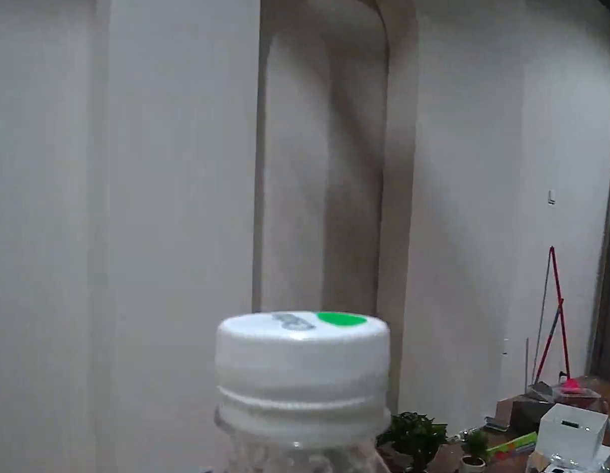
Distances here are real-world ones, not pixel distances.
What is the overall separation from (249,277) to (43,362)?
0.726 m

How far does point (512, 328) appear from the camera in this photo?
3152mm

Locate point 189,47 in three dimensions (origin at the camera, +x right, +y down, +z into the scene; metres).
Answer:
(-0.355, -0.588, 1.569)

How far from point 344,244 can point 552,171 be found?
6.491 ft

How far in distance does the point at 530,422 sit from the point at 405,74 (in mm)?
1864

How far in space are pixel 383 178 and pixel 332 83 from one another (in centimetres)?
48.0

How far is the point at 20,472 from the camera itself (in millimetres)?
1402

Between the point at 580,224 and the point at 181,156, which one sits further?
the point at 580,224

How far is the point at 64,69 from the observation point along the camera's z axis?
5.006ft

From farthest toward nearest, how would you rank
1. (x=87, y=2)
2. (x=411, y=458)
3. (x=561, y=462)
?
(x=411, y=458) > (x=561, y=462) > (x=87, y=2)

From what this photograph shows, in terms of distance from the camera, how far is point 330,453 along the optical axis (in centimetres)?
8.3

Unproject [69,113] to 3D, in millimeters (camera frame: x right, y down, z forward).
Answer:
(-728, -394, 1536)

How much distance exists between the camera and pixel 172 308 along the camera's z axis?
5.008 ft

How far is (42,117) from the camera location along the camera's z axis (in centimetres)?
148.8

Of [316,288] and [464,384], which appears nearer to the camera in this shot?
[316,288]

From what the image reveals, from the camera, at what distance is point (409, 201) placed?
7.245ft

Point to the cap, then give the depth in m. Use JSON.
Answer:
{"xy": [302, 354], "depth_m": 0.083}

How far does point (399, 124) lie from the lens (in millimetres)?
2276
